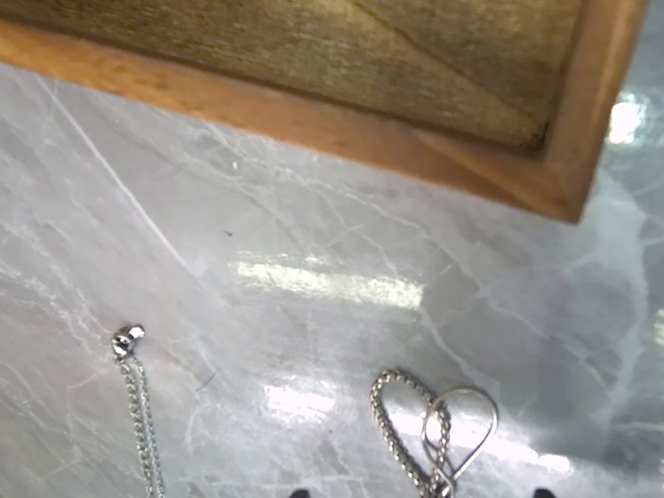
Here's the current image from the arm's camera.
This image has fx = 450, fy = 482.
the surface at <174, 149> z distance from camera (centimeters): 12.8
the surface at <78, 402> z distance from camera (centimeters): 16.5
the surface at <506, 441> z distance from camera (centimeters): 10.4
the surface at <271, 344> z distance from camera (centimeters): 12.8
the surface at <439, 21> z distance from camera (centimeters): 9.0
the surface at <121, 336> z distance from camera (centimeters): 14.7
